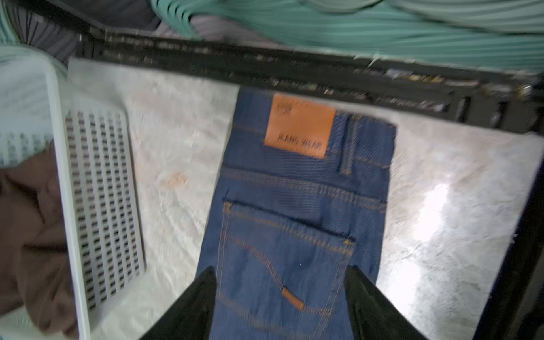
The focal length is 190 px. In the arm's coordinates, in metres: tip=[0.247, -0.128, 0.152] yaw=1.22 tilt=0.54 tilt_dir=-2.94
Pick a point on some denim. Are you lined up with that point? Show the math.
Denim: at (297, 220)
Where the gripper would land: (312, 212)
Offset right in the picture: about -0.018 m
Offset up in the picture: about -0.012 m
Picture right, in the arm's axes = (cos(yaw), sin(yaw)) = (cos(1.22), sin(1.22)) = (0.344, 0.939)
Picture up, in the arm's axes = (-sin(yaw), cos(yaw)) = (-0.939, 0.344)
Move = offset right * picture right + offset up * picture up = -0.018 * (0.344, 0.939) + (-0.012) * (-0.939, 0.344) = (0.005, -0.021) m
New position = tip + move = (0.247, -0.128) + (0.005, -0.021) = (0.252, -0.149) m
Distance to move = sqrt(0.005^2 + (-0.021)^2) = 0.022 m
Lined up (within 0.02 m)? 0.022 >= 0.02, so no
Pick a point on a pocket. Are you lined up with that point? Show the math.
Pocket: at (282, 262)
Where the gripper would land: (312, 212)
Offset right in the picture: about -0.038 m
Offset up in the picture: about -0.065 m
Picture right, in the arm's axes = (cos(yaw), sin(yaw)) = (cos(1.22), sin(1.22)) = (0.344, 0.939)
Picture up, in the arm's axes = (-sin(yaw), cos(yaw)) = (-0.939, 0.344)
Move = offset right * picture right + offset up * picture up = -0.038 * (0.344, 0.939) + (-0.065) * (-0.939, 0.344) = (0.048, -0.058) m
New position = tip + move = (0.247, -0.128) + (0.048, -0.058) = (0.295, -0.186) m
Distance to move = sqrt(0.048^2 + (-0.058)^2) = 0.075 m
Lined up (within 0.02 m)? 0.075 >= 0.02, so no
